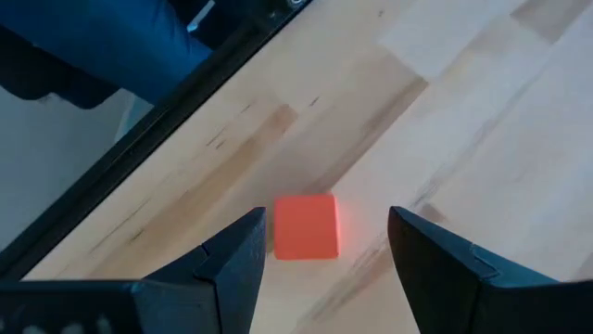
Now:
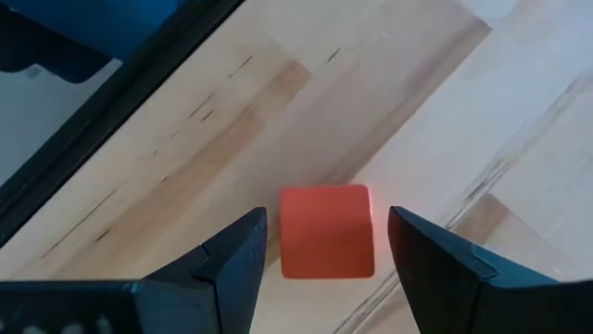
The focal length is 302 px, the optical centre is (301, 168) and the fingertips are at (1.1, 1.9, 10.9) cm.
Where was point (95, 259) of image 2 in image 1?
[131, 255]
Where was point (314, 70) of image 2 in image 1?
[300, 111]
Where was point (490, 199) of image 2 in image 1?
[429, 207]
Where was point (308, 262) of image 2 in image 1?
[294, 247]
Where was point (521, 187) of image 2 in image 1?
[451, 198]
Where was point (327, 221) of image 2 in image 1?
[308, 218]
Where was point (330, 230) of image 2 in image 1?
[310, 225]
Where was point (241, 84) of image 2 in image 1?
[246, 121]
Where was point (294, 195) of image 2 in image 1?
[285, 202]
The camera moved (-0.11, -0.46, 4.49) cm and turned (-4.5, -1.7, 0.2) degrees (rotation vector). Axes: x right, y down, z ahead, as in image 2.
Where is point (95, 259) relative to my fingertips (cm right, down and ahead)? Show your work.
Match in image 1: (131, 255)
Lens distortion: small
Corrected for the turn = (131, 255) rotated by (4.5, 1.7, -0.2) degrees = (146, 229)
Disparity in x = 146 - 95 = 51 px
Pixels from centre = 146 - 301 = -155 px
Depth = (focal length * move right - pixels from centre * move ahead) / disparity = (302 * (-0.11) - (-155) * 4.49) / 51 = (-33.22 - (-695.95)) / 51 = 662.73 / 51 = 13.0 cm
Right of the camera ~ -9.0 cm
Down from the camera ~ 4.0 cm
Offset = (right, down, depth) - fingertips = (-9.0, 4.0, 13.0) - (1.1, 1.9, 10.9) = (-10.1, 2.1, 2.1) cm
Would closing now pinch that exact spot? no
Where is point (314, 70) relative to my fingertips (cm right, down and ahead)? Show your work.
Match in image 1: (300, 111)
Lens distortion: small
Corrected for the turn = (300, 111) rotated by (4.5, 1.7, -0.2) degrees = (309, 86)
Disparity in y = 86 - 70 = 16 px
Pixels from centre = 86 - 168 = -82 px
Depth = (focal length * move down - pixels from centre * move ahead) / disparity = (302 * (-0.46) - (-82) * 4.49) / 16 = (-138.92 - (-368.18)) / 16 = 229.26 / 16 = 14.3 cm
Right of the camera = (x - centre x) * depth / focal length = (314 - 301) * 14.3 / 302 = 0.6 cm
Down from the camera = (y - centre y) * depth / focal length = (70 - 168) * 14.3 / 302 = -4.6 cm
Offset = (right, down, depth) - fingertips = (0.6, -4.6, 14.3) - (1.1, 1.9, 10.9) = (-0.5, -6.5, 3.4) cm
Would closing now pinch that exact spot? no
